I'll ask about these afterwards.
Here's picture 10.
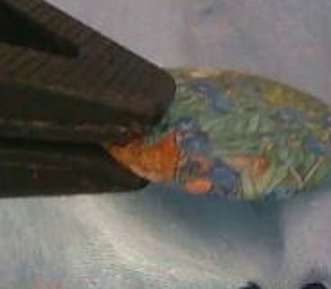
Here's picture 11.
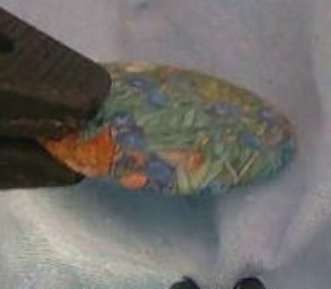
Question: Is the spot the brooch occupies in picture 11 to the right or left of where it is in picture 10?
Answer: Left

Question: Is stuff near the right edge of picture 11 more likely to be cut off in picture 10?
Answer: Yes

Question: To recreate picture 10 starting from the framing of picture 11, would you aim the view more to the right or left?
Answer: Left

